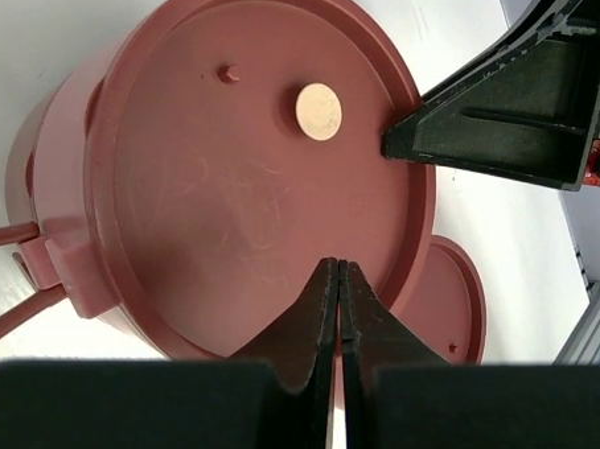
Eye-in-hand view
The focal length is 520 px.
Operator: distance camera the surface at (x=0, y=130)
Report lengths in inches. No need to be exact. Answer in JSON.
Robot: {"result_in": 11}
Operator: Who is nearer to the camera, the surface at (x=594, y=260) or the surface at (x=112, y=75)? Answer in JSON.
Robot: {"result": "surface at (x=112, y=75)"}
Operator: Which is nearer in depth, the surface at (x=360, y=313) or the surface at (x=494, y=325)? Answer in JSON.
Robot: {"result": "surface at (x=360, y=313)"}
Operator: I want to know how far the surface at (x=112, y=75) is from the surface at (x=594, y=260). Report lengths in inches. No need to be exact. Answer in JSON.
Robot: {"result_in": 30}
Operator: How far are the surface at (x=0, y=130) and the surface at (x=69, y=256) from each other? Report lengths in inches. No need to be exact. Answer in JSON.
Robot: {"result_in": 6}
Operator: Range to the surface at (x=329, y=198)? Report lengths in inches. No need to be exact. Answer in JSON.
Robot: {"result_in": 8}
